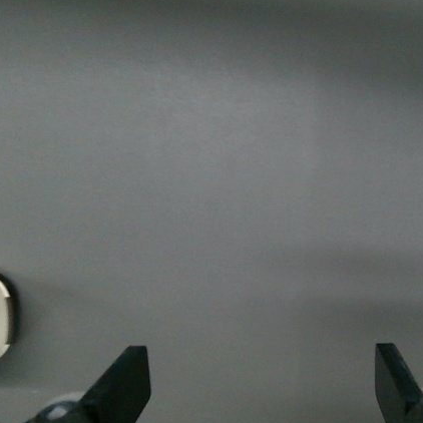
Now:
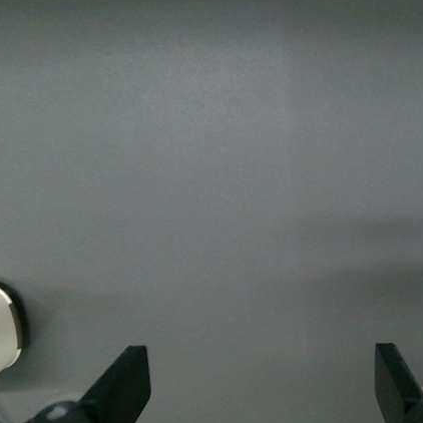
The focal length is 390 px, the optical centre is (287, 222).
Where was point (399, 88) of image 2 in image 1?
[418, 143]
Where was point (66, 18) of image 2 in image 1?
[114, 31]
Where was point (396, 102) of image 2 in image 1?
[414, 155]
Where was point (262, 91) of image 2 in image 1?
[289, 126]
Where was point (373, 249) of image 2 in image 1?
[374, 290]
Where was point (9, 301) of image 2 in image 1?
[6, 294]
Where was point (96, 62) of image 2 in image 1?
[135, 76]
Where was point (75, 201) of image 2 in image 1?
[90, 205]
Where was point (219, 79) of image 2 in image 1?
[250, 109]
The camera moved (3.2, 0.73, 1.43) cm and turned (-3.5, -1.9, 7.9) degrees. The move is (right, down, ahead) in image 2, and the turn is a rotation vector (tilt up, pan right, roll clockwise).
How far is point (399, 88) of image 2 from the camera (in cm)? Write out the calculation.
Match in image 1: (418, 143)
Lens distortion: small
Corrected for the turn = (418, 143) rotated by (3.5, 1.9, -7.9) degrees = (421, 98)
Disparity in x = 421 − 399 = 22 px
Pixels from centre = 421 − 287 = 134 px
Depth = (focal length × move right − pixels from centre × move ahead) / disparity = (390 × 3.2 − 134 × 1.43) / 22 = (1248 − 191.62) / 22 = 1056.38 / 22 = 48.0 cm
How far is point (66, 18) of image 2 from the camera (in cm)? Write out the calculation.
Match in image 1: (114, 31)
Lens distortion: small
Corrected for the turn = (114, 31) rotated by (3.5, 1.9, -7.9) degrees = (98, 29)
Disparity in x = 98 − 66 = 32 px
Pixels from centre = 98 − 287 = -189 px
Depth = (focal length × move right − pixels from centre × move ahead) / disparity = (390 × 3.2 − (-189) × 1.43) / 32 = (1248 − (-270.27)) / 32 = 1518.27 / 32 = 47.4 cm
